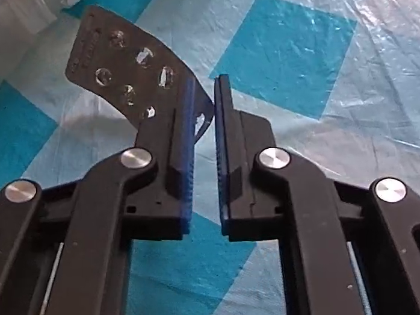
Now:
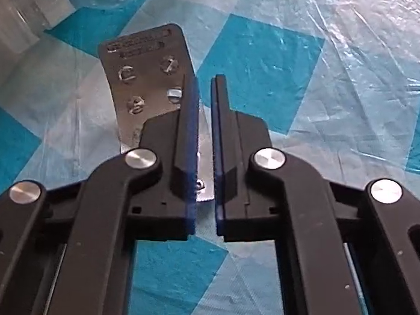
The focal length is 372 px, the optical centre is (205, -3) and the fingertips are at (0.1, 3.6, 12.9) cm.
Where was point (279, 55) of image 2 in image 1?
[310, 36]
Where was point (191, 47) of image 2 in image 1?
[217, 29]
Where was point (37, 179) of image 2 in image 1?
[44, 171]
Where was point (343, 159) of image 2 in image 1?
[377, 147]
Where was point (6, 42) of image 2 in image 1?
[23, 21]
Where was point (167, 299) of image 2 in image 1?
[190, 293]
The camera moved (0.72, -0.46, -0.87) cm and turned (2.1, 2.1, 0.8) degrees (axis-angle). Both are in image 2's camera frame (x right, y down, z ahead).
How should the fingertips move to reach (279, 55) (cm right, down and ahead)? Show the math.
Match in image 1: (310, 36)
Lens distortion: too large to triangulate
Estimated depth ≈ 18.4 cm
Right of the camera = (x - centre x) * depth / focal length = (279 - 205) * 18.4 / 372 = 3.7 cm
Down from the camera = (y - centre y) * depth / focal length = (55 - (-3)) * 18.4 / 372 = 2.9 cm
From the fingertips = (right, down, depth) - fingertips = (3.7, 2.9, 18.4) - (0.1, 3.6, 12.9) = (3.6, -0.7, 5.5) cm
Would closing now pinch that exact spot? no
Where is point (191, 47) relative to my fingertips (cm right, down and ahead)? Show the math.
Match in image 1: (217, 29)
Lens distortion: small
Without the rotation = (217, 29) rotated by (-2.1, -2.1, -0.8) degrees = (204, 43)
Shift in x = 204 - 191 = 13 px
Pixels from centre = 204 - 205 = -1 px
Depth = (focal length * move right - pixels from centre * move ahead) / shift = (372 * 0.72 - (-1) * (-0.87)) / 13 = (267.84 - 0.87) / 13 = 266.97 / 13 = 20.5 cm
Right of the camera = (x - centre x) * depth / focal length = (191 - 205) * 20.5 / 372 = -0.8 cm
Down from the camera = (y - centre y) * depth / focal length = (47 - (-3)) * 20.5 / 372 = 2.8 cm
From the fingertips = (right, down, depth) - fingertips = (-0.8, 2.8, 20.5) - (0.1, 3.6, 12.9) = (-0.9, -0.8, 7.6) cm
Would closing now pinch that exact spot? no
